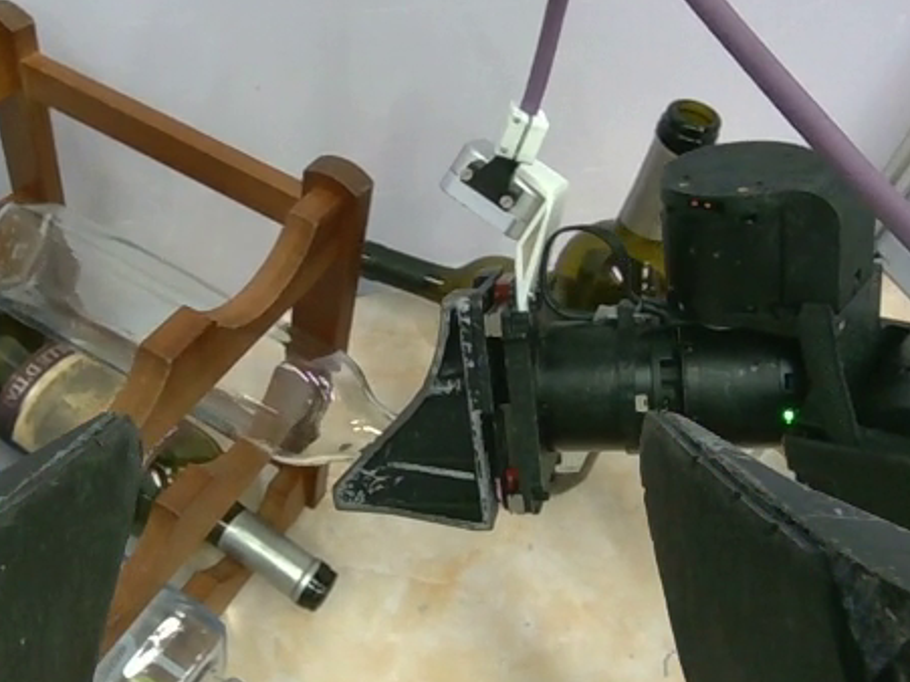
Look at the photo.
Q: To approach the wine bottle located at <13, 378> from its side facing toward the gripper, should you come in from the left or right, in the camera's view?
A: Right.
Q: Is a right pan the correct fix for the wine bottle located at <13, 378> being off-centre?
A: No.
